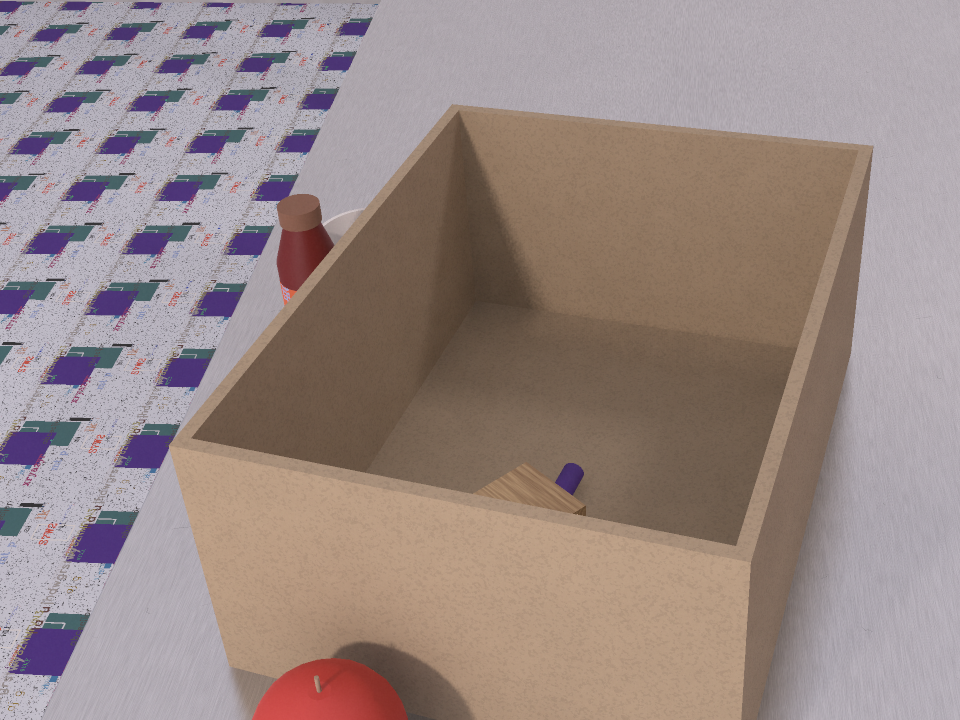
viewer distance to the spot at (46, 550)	181.8 cm
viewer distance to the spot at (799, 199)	93.0 cm
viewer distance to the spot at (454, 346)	103.6 cm
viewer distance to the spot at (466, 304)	106.4 cm
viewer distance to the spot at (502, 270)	105.7 cm
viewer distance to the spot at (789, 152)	91.2 cm
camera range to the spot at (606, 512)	87.7 cm
